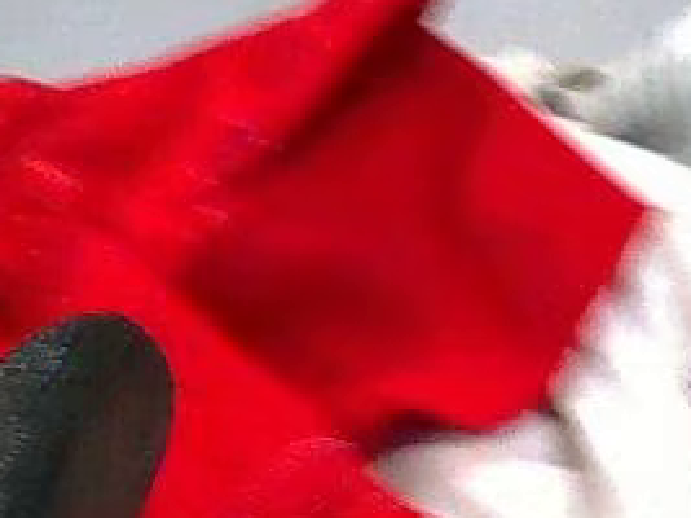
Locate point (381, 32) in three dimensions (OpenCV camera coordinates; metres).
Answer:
(0.007, -0.047, 0.221)

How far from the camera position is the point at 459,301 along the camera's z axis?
200mm

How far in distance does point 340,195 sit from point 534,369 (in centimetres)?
5.2

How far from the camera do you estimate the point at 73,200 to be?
229 mm

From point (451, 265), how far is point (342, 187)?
28 mm

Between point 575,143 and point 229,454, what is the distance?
3.94 inches

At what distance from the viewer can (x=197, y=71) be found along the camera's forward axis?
0.249 m

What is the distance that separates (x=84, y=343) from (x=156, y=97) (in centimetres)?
16.9

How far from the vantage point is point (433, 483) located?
7.25 inches

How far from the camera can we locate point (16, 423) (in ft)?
0.244

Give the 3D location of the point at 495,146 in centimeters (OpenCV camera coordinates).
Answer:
(3.1, -2.3, 21.7)

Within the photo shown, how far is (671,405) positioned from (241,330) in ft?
0.258

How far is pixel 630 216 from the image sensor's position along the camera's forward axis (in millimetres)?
205

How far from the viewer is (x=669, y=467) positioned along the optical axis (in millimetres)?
174

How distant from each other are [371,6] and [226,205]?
5.2 cm

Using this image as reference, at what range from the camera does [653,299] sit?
199mm

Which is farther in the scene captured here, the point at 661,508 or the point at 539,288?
the point at 539,288

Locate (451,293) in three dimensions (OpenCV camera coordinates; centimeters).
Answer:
(2.0, 0.7, 20.0)

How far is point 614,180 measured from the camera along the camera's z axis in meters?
0.211
